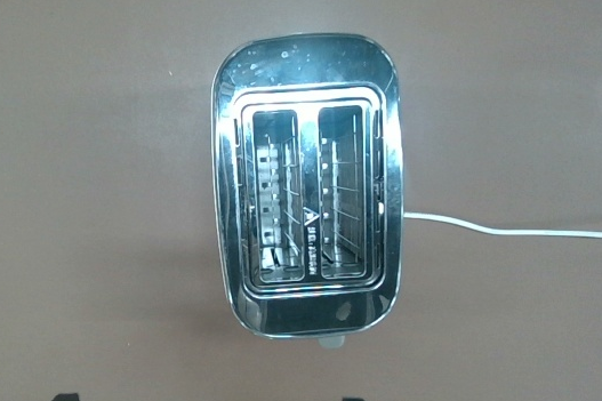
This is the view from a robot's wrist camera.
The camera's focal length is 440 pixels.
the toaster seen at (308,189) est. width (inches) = 6.0
